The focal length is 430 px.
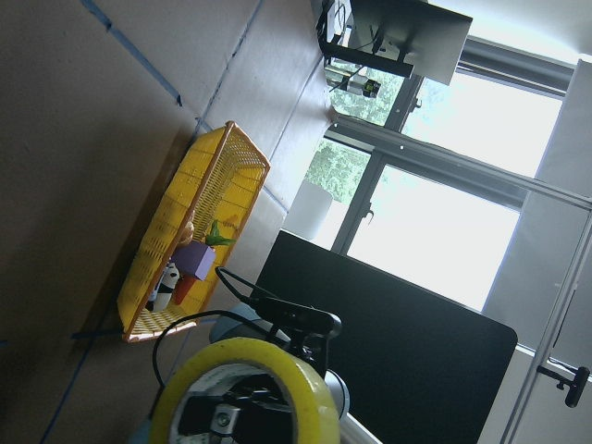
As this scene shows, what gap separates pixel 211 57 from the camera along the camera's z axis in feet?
2.30

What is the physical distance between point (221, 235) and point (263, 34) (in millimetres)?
423

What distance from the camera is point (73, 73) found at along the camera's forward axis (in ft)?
1.53

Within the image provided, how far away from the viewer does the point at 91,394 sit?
2.515ft

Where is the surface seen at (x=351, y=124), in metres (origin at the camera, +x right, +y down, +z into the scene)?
(0.199, -0.359, 1.540)

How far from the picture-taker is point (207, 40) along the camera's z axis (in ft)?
2.21

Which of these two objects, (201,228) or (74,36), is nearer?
(74,36)

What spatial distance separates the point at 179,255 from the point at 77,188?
0.29 meters

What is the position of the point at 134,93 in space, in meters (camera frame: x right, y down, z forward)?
(-0.214, -0.173, 0.568)

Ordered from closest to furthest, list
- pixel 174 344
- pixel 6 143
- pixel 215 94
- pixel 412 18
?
pixel 6 143
pixel 215 94
pixel 174 344
pixel 412 18

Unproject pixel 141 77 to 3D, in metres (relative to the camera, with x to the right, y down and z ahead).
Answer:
(-0.205, -0.195, 0.570)

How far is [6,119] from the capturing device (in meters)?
0.41

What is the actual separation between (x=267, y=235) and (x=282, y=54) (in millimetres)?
621

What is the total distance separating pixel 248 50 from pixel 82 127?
0.40 metres

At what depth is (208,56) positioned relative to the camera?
2.280 ft

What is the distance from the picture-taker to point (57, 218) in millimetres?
527

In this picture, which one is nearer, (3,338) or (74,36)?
(74,36)

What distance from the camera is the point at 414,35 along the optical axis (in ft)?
3.96

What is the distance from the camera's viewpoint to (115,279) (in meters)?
0.70

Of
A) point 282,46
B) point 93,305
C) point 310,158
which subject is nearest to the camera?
point 93,305

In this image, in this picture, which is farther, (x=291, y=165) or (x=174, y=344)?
(x=291, y=165)

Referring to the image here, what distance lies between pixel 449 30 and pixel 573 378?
42.10 inches

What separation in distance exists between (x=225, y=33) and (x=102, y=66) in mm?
273
